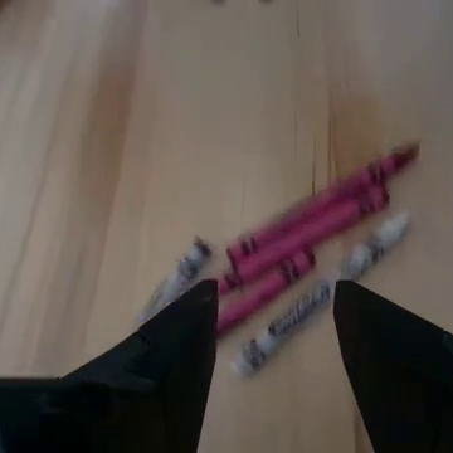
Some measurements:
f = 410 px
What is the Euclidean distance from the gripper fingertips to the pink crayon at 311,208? Looks like 6.8 centimeters.
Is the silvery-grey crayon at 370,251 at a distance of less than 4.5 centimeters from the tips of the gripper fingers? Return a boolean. false
